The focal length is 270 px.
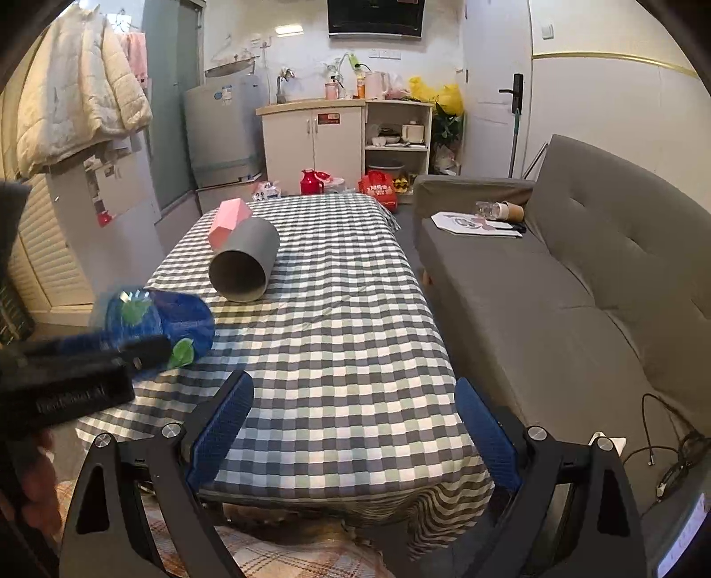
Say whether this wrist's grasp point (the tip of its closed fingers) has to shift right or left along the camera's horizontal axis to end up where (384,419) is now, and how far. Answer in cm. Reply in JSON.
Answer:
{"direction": "right", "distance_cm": 2.0}

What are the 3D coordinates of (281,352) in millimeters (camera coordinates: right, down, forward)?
(-68, 49, 242)

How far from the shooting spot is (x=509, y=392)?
43.0 cm

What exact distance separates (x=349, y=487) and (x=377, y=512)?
10.8 cm

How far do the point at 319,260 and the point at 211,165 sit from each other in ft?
5.995

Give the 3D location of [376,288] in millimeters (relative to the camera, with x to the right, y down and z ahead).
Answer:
(24, -11, 313)

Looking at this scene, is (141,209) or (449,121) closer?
(141,209)

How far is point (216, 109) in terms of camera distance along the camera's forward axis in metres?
1.331

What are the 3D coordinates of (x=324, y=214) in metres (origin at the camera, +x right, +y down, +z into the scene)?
(-0.058, -0.158, 0.495)

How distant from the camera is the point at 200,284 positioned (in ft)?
1.079

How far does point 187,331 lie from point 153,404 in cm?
9.4

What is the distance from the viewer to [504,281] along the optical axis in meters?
0.676

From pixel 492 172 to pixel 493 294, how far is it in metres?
1.261

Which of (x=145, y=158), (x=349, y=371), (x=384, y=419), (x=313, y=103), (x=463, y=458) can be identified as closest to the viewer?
(x=463, y=458)

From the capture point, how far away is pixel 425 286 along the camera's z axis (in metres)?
1.125

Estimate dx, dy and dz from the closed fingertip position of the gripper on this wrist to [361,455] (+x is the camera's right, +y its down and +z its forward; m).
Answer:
(0.003, 0.072, 0.039)

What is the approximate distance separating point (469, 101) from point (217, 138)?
1.844m

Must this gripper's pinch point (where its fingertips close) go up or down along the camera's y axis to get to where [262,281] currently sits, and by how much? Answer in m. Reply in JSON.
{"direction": "up", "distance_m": 0.057}

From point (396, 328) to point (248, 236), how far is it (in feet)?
0.624

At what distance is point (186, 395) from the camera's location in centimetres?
19.8

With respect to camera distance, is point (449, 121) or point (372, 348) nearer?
point (372, 348)

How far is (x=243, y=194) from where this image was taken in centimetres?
176.4

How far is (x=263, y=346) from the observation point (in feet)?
0.811

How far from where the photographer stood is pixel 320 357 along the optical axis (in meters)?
0.237

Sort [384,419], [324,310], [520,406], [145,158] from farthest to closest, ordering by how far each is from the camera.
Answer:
[145,158] > [520,406] > [324,310] > [384,419]

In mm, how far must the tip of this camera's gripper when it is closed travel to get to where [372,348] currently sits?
116
